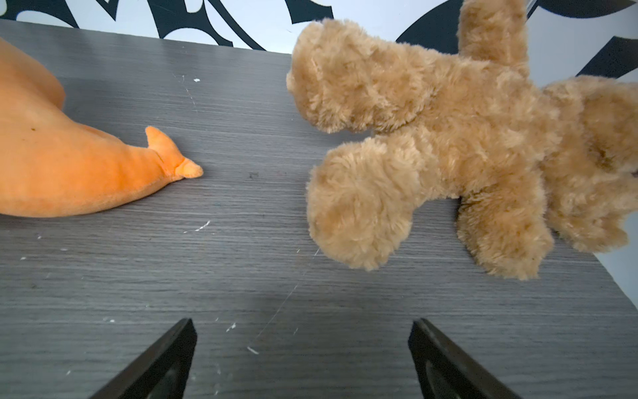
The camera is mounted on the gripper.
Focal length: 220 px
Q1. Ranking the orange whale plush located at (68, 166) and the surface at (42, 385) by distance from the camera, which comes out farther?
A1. orange whale plush located at (68, 166)

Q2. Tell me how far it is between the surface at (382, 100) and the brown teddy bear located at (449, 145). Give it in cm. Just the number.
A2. 5.4

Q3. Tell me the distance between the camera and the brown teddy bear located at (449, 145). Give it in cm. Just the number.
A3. 15.1

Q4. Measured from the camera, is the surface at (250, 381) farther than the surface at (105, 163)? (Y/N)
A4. N

